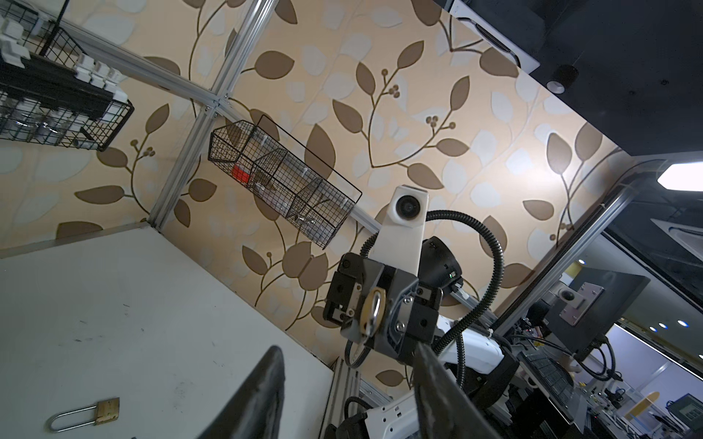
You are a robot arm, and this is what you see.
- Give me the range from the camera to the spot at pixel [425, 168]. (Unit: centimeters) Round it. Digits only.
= 68
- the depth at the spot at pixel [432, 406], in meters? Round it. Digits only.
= 0.07
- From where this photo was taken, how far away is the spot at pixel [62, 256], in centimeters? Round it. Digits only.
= 52
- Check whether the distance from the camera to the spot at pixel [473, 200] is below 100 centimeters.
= Yes
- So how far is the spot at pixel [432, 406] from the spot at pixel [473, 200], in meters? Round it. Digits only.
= 0.69
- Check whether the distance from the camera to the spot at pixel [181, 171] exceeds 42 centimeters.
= Yes
